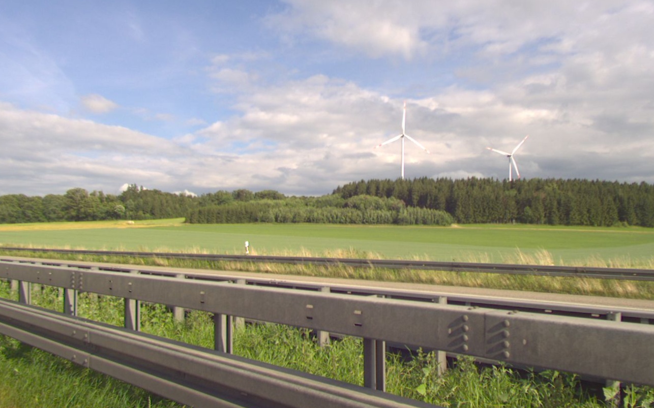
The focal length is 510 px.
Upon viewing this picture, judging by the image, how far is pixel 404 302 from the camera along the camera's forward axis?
41.4 feet

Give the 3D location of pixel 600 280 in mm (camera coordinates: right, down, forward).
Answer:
(7768, 2110, 14140)

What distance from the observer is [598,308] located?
11069 mm

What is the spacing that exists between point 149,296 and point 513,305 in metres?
10.0

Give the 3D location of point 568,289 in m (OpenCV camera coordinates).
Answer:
(6.94, 2.38, 14.32)

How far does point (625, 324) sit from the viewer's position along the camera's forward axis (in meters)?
9.19

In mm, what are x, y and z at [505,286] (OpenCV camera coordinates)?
(5593, 2512, 15632)

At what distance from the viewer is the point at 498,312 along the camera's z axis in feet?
35.2

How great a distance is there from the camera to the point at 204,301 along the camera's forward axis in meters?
13.5

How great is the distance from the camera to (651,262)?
1412cm

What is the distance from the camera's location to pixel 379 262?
1914 centimetres

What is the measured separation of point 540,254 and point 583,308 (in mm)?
4285

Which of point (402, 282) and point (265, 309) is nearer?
point (265, 309)

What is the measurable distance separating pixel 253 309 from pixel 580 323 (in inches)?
273

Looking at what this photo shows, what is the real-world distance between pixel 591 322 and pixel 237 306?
7701 mm

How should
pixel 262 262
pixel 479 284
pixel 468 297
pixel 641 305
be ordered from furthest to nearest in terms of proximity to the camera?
pixel 262 262, pixel 479 284, pixel 468 297, pixel 641 305

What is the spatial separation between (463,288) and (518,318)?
6.33 meters

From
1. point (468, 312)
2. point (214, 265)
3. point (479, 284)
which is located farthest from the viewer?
point (214, 265)

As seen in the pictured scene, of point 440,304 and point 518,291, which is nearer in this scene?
point 440,304

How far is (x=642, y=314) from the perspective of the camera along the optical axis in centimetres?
1014

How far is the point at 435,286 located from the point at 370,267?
3111 mm

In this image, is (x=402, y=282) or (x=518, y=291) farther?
(x=402, y=282)

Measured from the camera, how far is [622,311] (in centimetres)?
1056
